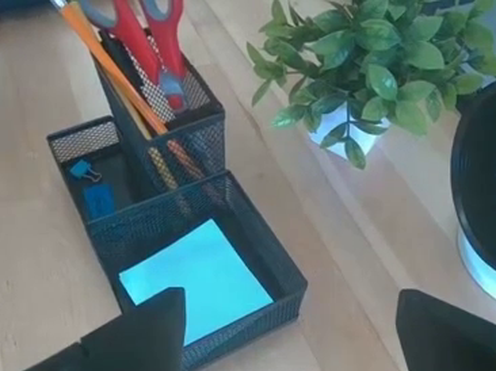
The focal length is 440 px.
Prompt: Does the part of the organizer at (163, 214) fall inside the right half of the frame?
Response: No.

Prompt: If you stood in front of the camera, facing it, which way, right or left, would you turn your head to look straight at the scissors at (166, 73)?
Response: Right.

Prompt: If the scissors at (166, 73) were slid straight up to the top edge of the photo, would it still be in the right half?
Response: No.

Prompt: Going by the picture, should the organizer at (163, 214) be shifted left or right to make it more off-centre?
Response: Left.

